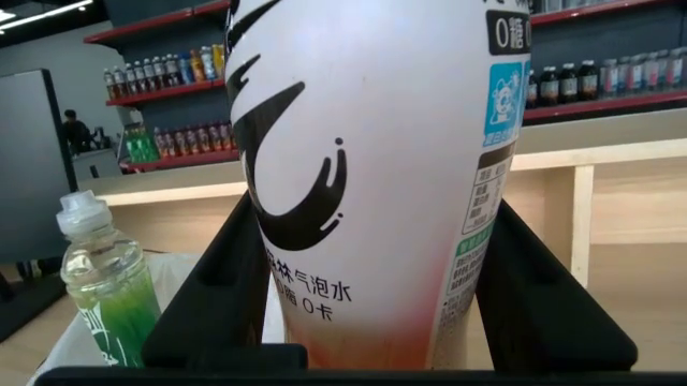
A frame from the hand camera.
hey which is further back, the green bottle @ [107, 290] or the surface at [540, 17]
surface at [540, 17]

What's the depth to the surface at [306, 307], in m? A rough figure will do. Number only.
0.09

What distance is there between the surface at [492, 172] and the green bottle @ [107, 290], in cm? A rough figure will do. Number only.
37

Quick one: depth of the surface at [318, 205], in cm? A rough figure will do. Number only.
7

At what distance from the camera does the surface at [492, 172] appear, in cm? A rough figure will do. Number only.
7

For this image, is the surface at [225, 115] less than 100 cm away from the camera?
no

